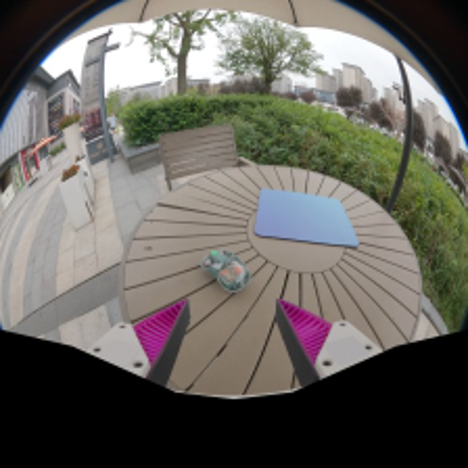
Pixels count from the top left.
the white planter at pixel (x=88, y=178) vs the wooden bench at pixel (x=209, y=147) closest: The wooden bench.
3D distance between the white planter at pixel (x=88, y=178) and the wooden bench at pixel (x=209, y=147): 2.367 m.
